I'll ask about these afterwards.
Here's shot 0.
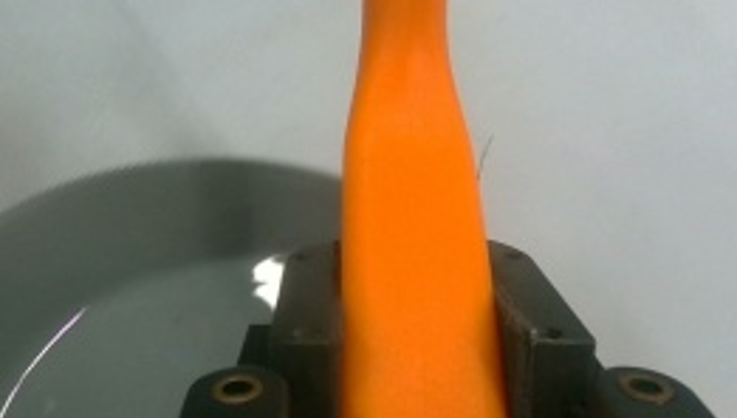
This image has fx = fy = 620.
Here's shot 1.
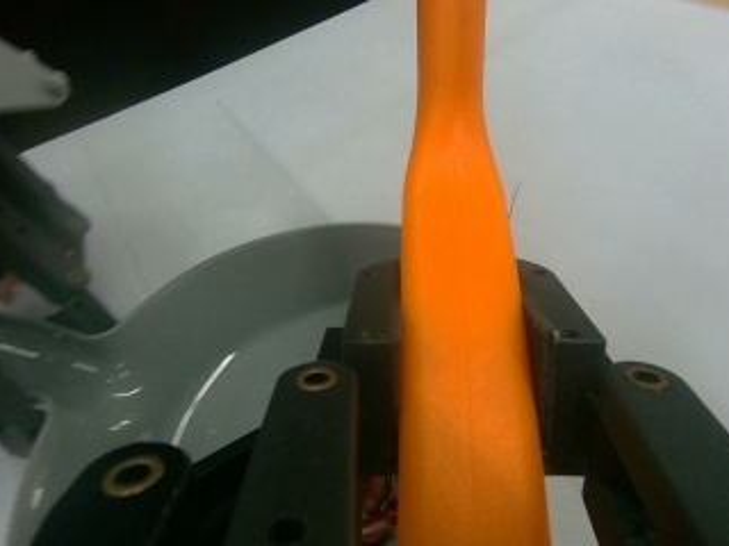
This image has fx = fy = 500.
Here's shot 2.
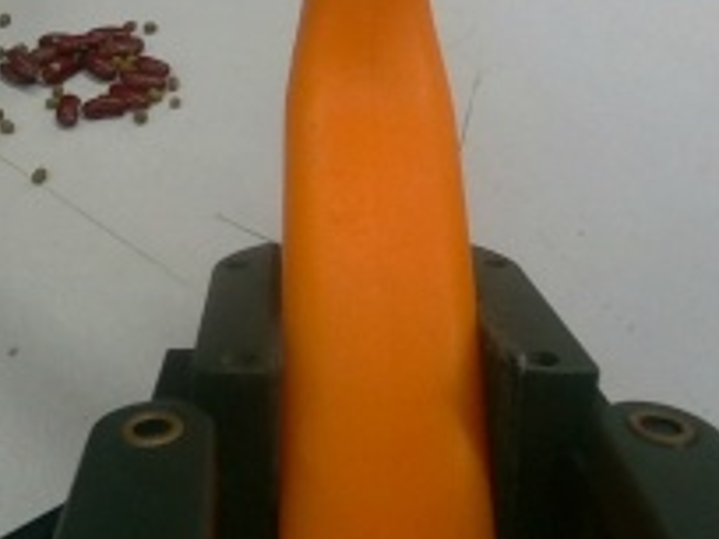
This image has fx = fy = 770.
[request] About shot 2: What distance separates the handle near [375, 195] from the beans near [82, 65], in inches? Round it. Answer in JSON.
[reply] {"estimate_in": 9}
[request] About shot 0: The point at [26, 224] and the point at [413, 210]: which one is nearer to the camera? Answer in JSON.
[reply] {"estimate": "point at [413, 210]"}
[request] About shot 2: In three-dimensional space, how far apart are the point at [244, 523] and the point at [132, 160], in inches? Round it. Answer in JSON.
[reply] {"estimate_in": 8}
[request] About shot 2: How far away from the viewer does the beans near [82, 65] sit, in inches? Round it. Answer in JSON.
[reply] {"estimate_in": 11}
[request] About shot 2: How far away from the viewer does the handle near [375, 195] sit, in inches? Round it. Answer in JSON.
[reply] {"estimate_in": 4}
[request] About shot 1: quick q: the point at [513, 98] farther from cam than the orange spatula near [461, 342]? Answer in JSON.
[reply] {"estimate": true}
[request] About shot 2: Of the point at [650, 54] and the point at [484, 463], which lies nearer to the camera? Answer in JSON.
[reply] {"estimate": "point at [484, 463]"}
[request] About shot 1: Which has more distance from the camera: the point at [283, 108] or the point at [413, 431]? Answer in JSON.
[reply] {"estimate": "point at [283, 108]"}
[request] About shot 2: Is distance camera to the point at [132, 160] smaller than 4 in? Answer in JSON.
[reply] {"estimate": false}
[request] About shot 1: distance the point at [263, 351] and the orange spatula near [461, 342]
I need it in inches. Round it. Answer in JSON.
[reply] {"estimate_in": 6}
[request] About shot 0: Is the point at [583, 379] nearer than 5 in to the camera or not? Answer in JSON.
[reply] {"estimate": true}
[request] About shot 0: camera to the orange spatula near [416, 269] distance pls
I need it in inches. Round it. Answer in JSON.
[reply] {"estimate_in": 4}
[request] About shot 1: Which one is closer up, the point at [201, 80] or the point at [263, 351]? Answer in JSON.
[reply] {"estimate": "point at [263, 351]"}
